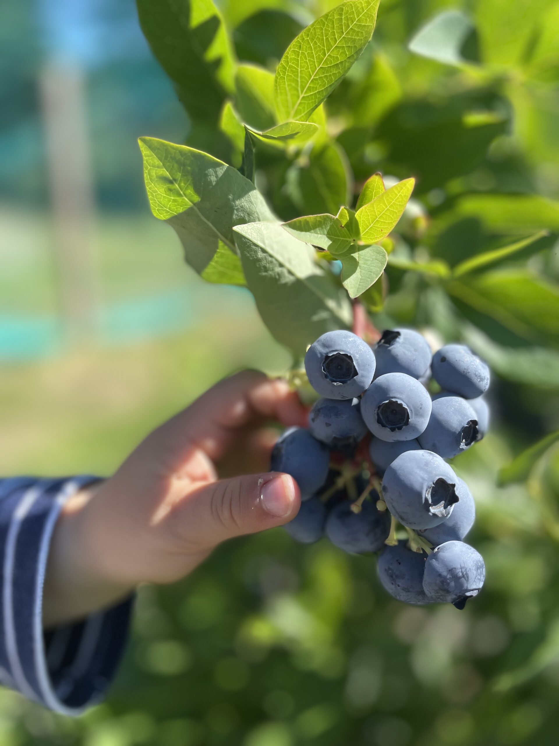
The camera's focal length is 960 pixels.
grip width for the ripe blueberry at <419, 489> (centimetres): 1.7
width across the blueberry cluster (centimetres): 4.9
the green leaf at <200, 204> distance to camera (centimetres): 20.9
3D distance between the green leaf at <200, 204> and the ripe blueberry at <419, 489> (centimetres): 7.8
